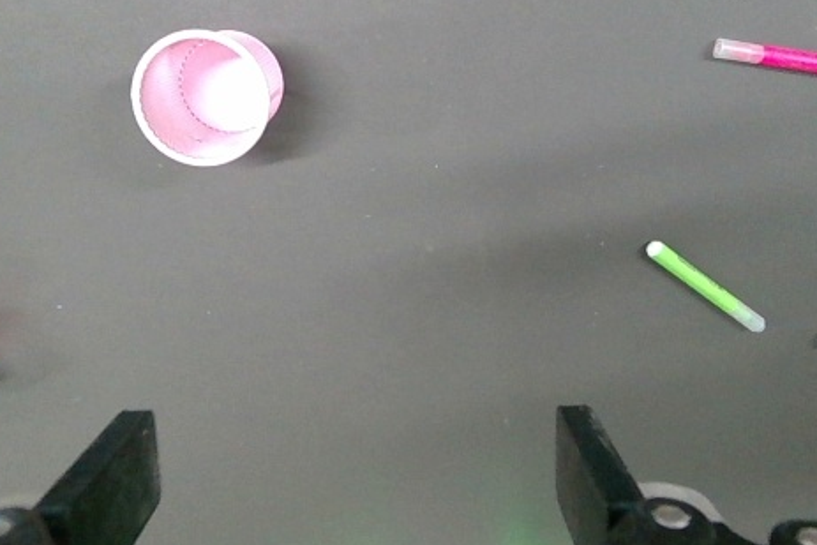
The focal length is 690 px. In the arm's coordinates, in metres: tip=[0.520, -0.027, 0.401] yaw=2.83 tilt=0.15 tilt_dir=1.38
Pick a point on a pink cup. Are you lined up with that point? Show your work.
Pink cup: at (207, 89)
Where the gripper would land: (380, 155)
Error right in the image ≈ -0.133 m
Error up in the image ≈ 0.059 m
Image right, in the arm's axes = (cos(yaw), sin(yaw)) = (cos(2.83), sin(2.83)) = (-0.952, 0.307)
Image up, in the arm's axes = (-sin(yaw), cos(yaw)) = (-0.307, -0.952)
Move = error right * image right + error up * image up = -0.133 * (-0.952, 0.307) + 0.059 * (-0.307, -0.952) = (0.109, -0.097) m
Target = tip + move = (0.520, -0.027) + (0.109, -0.097) = (0.629, -0.124) m
Length of the move = sqrt(0.109^2 + (-0.097)^2) = 0.146 m
Lined up (within 0.02 m)? 0.146 >= 0.02, so no
